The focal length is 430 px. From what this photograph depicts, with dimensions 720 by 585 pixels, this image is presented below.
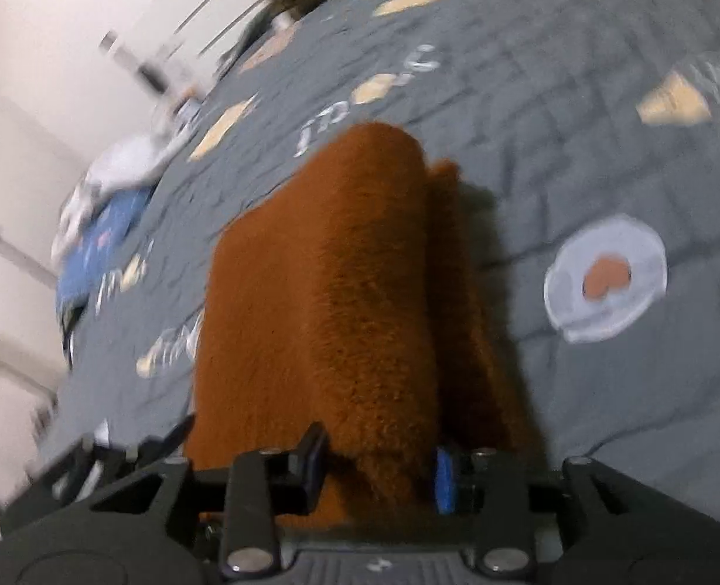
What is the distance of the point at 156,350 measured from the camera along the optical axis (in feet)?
1.520

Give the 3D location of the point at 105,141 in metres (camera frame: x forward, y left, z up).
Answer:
(2.035, 1.421, 0.869)

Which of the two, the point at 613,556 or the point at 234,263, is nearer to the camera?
the point at 613,556

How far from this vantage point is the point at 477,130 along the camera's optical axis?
1.036ft

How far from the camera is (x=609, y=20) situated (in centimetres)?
28.3

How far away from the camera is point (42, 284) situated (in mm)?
1760

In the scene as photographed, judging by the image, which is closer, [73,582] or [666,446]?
[73,582]

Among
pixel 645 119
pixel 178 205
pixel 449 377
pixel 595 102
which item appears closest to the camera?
pixel 449 377

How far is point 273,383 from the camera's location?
18.9cm

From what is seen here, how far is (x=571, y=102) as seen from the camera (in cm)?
26.4

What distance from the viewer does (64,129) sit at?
1.935 meters

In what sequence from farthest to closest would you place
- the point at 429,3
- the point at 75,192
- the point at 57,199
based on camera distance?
1. the point at 57,199
2. the point at 75,192
3. the point at 429,3

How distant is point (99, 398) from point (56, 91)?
2146mm

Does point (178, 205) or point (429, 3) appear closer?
point (429, 3)

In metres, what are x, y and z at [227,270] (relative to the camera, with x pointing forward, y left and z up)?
(0.267, 0.083, 0.014)

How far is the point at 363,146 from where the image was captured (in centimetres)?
19.2

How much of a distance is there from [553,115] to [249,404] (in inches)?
10.59

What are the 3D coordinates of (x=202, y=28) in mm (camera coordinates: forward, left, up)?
(1518, 669, 1125)

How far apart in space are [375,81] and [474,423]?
45.7 centimetres

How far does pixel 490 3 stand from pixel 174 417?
584 mm

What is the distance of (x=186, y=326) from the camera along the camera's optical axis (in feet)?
1.453

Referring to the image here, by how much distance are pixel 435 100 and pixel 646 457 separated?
0.349 meters

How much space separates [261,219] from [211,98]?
1335 mm
